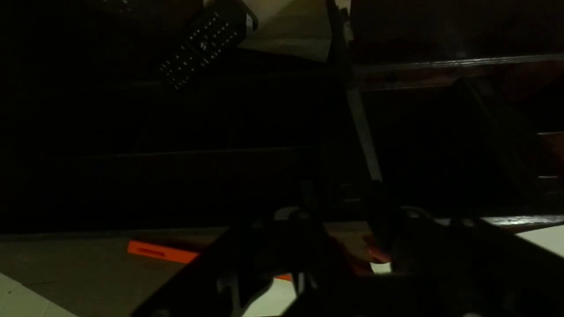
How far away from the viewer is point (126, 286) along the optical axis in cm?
39.1

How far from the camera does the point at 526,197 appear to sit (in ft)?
1.07

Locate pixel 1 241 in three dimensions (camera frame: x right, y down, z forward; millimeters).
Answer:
(-269, 78, 309)

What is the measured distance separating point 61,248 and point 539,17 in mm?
597

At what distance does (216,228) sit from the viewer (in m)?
0.31

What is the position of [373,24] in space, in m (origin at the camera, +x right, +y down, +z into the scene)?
(0.112, -0.169, 0.404)

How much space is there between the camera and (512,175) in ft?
1.14

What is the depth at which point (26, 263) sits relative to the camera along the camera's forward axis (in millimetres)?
350

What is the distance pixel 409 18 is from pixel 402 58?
56 millimetres

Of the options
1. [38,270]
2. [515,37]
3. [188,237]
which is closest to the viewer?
[188,237]

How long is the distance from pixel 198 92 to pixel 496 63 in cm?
41.4

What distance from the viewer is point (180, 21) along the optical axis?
0.40 metres

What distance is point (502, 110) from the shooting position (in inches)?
16.04

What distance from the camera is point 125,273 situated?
36.2 centimetres

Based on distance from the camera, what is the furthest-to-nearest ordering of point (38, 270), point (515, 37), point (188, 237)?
1. point (515, 37)
2. point (38, 270)
3. point (188, 237)

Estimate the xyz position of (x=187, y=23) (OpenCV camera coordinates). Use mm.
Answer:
(-120, -171, 404)

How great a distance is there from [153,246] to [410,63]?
15.40 inches

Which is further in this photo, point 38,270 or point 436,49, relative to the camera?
point 436,49

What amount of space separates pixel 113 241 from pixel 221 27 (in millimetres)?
263

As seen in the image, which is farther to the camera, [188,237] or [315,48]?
[315,48]

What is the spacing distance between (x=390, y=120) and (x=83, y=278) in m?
0.47

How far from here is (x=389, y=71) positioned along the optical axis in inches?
17.68

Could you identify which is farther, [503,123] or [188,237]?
[503,123]
